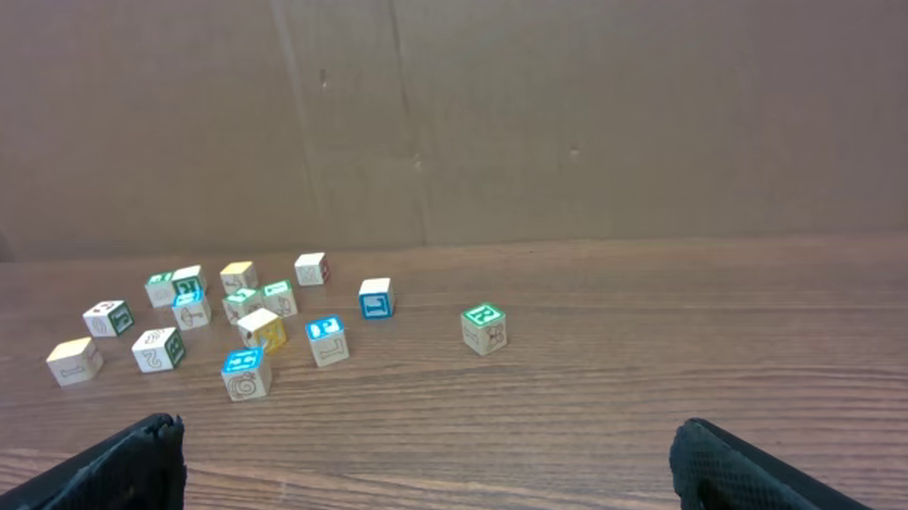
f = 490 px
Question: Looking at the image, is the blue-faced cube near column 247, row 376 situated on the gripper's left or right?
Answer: left

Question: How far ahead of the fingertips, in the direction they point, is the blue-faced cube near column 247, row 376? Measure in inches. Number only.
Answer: 9.7

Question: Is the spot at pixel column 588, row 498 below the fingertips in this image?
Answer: yes

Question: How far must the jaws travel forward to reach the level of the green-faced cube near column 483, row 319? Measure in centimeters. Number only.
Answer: 28.8

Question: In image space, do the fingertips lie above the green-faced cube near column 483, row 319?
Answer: no

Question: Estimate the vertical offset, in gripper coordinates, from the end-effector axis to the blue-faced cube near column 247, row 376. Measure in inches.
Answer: 6.9 down

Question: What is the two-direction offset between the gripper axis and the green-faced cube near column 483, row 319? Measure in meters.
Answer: 0.034 to the right; 0.145 down

